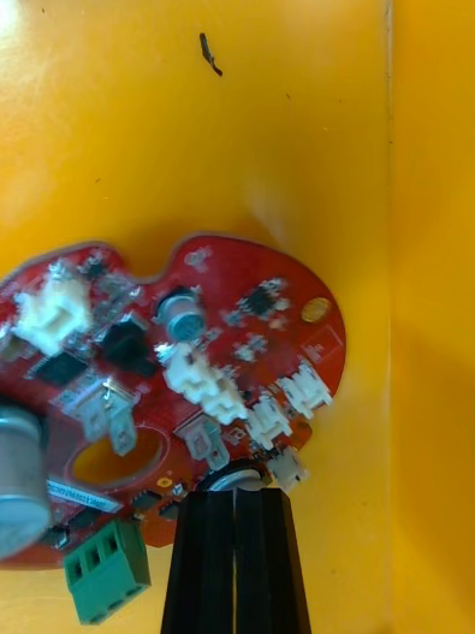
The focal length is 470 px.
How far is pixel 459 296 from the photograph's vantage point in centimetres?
9.2

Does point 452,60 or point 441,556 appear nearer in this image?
point 452,60

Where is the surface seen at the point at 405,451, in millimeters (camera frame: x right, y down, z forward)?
(46, 37, 131)

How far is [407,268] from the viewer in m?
0.106

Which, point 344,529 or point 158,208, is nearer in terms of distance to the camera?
point 158,208

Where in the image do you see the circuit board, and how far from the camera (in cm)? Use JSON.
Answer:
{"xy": [189, 391], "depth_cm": 8.9}

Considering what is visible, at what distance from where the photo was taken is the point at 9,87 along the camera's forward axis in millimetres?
76

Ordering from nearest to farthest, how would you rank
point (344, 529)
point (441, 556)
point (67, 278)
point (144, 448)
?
point (67, 278)
point (144, 448)
point (441, 556)
point (344, 529)

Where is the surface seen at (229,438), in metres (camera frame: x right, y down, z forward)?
(-0.002, 0.026, 0.106)

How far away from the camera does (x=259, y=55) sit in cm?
8.4

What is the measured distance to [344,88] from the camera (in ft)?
0.296

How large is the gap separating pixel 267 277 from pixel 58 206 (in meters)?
0.041

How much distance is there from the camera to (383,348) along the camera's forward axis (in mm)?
122

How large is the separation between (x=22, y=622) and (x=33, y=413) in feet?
0.273

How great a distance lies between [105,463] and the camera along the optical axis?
0.100 metres

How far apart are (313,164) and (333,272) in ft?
0.084

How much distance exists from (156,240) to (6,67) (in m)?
0.039

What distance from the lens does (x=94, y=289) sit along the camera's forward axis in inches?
3.05
